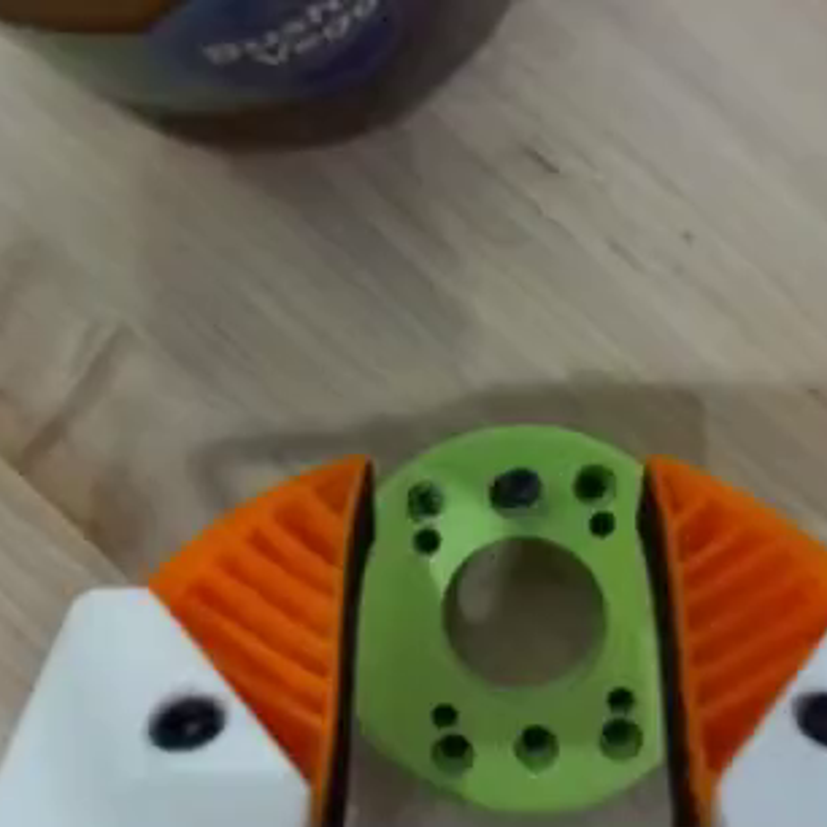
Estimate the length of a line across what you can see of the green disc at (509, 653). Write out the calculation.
True size ≈ 8.5 cm
Endpoints: (509, 428), (509, 809)
Size in the image = 809 - 428 = 381 px
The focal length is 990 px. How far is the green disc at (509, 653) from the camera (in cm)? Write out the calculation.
Depth = focal length · true size / size in the image = 990 · 8.5 / 381 = 22.1 cm
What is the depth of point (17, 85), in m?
0.25
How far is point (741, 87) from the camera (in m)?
0.24
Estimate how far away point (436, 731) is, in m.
0.22
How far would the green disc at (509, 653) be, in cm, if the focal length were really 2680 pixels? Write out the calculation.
Depth = focal length · true size / size in the image = 2680 · 8.5 / 381 = 59.8 cm
